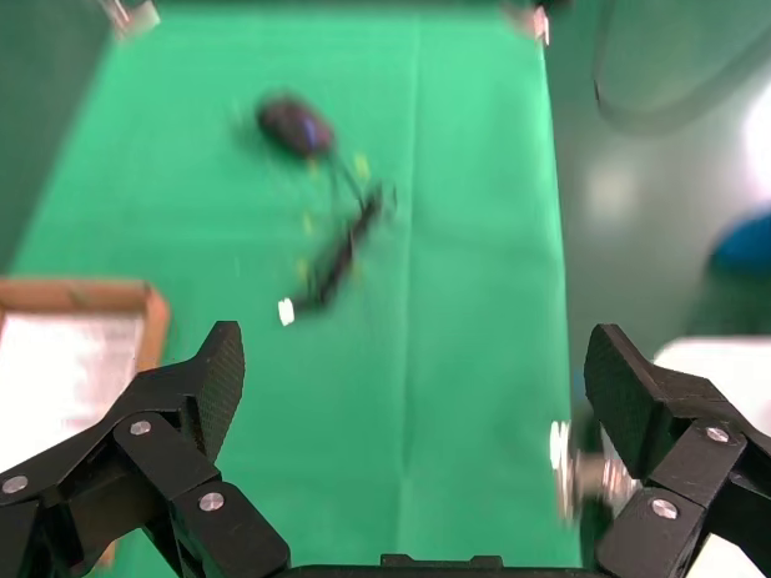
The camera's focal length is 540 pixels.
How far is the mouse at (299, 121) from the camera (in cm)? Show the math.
Actual size ~ 5.3 cm
Edge pixels: (282, 146), (310, 107)
Size in pixels = sqrt((310 - 282)**2 + (146 - 107)**2) = 48 px
Depth = focal length * actual size / size in pixels = 540 * 5.3 / 48 = 59.6 cm
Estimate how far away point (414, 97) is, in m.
0.645
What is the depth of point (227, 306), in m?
0.529
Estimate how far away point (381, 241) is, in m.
0.557
